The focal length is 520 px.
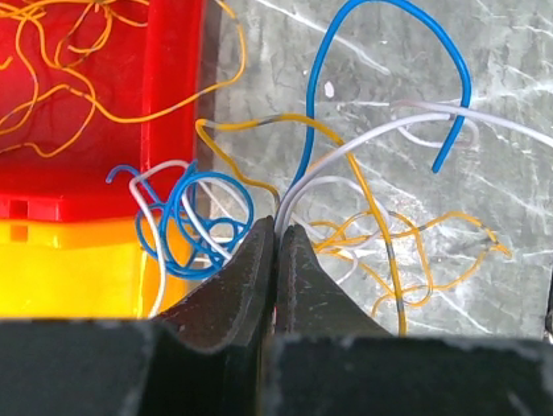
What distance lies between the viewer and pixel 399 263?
0.923ft

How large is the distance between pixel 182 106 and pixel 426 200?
0.137 meters

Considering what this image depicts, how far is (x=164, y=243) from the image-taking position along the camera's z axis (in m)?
0.213

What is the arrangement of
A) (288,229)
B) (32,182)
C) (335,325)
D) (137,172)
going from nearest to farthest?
(335,325), (288,229), (32,182), (137,172)

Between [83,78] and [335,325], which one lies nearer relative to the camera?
[335,325]

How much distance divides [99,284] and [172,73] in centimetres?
12.6

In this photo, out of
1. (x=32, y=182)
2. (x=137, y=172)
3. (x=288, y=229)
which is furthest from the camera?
(x=137, y=172)

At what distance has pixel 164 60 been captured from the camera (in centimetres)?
22.5

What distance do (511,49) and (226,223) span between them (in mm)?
178

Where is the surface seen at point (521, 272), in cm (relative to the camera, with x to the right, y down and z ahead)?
(13.6, 3.6, 28.0)

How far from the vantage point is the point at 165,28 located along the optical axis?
0.223 m

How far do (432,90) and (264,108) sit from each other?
89 millimetres

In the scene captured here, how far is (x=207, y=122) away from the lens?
0.265 m

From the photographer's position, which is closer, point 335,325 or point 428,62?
point 335,325

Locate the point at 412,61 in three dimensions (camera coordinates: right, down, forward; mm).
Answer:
(72, -77, 264)

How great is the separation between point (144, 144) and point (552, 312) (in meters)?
0.235

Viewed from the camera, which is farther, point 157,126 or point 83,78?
point 83,78

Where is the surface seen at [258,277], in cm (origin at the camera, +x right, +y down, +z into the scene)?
(-0.3, 1.3, 10.1)

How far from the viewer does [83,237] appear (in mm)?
210

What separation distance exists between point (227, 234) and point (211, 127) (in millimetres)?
58

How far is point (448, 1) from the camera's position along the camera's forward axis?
0.847 ft

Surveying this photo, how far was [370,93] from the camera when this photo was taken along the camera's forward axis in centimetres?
26.7

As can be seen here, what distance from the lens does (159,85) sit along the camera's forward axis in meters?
0.225
